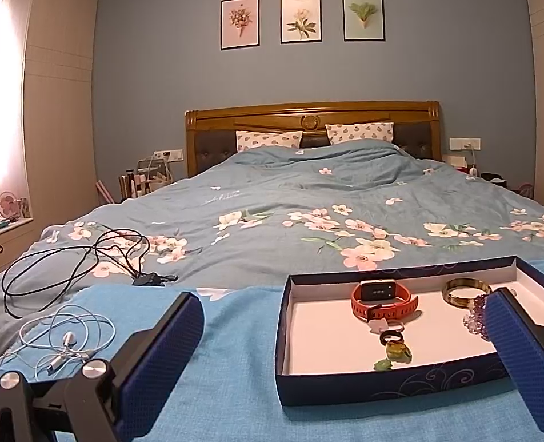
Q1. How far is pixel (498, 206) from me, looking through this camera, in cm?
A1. 102.7 centimetres

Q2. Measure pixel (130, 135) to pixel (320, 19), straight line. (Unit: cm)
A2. 170.8 centimetres

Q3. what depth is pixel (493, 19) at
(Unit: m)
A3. 1.938 metres

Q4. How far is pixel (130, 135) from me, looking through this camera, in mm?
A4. 2634 millimetres

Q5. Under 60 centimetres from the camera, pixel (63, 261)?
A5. no

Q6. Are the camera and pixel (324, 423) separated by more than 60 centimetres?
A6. no

